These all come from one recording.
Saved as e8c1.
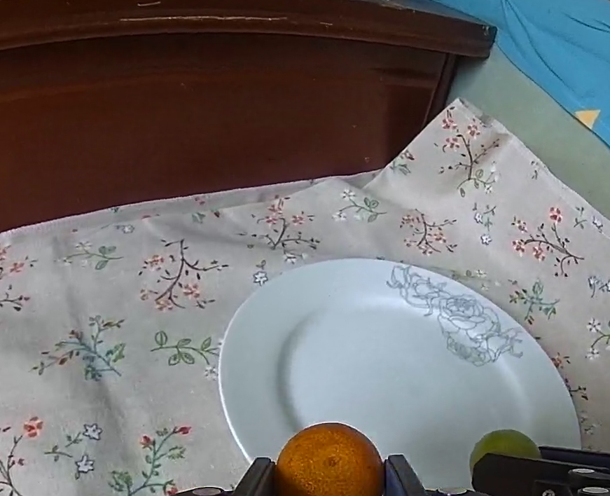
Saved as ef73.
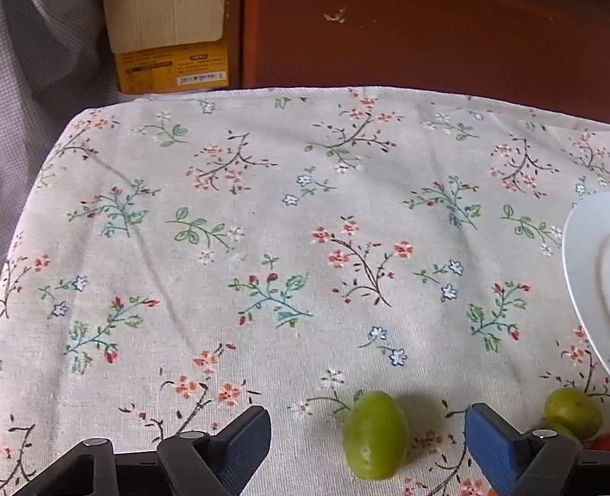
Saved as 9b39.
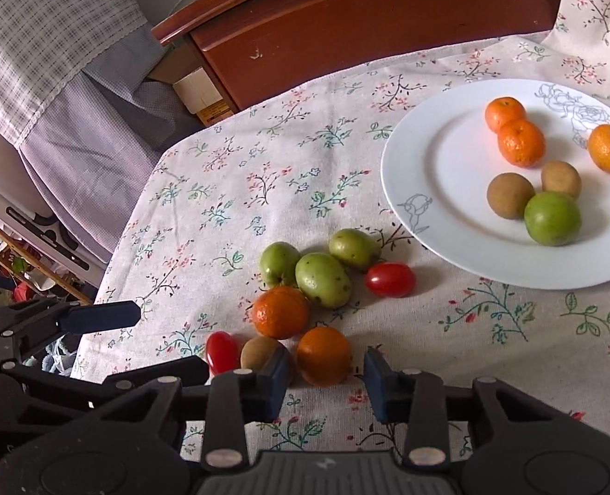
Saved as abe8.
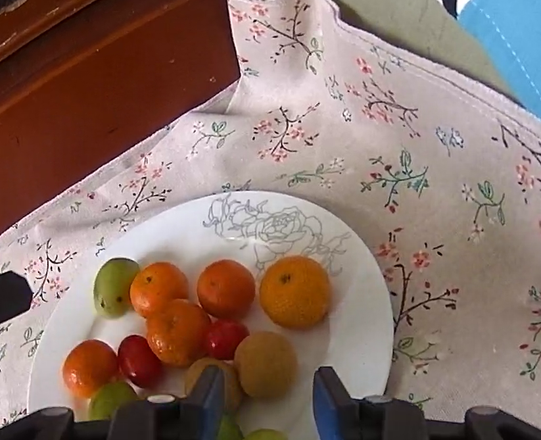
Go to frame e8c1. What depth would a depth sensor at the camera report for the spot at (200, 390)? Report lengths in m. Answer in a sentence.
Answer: I'd estimate 0.255 metres.
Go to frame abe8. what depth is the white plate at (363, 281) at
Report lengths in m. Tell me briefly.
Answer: 0.229 metres from the camera.
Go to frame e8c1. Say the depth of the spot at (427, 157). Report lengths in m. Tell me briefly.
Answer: 0.408 metres, roughly.
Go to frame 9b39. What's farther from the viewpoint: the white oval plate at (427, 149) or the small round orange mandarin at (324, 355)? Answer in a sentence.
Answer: It's the white oval plate.
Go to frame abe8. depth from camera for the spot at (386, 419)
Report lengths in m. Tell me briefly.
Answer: Depth: 0.086 metres.
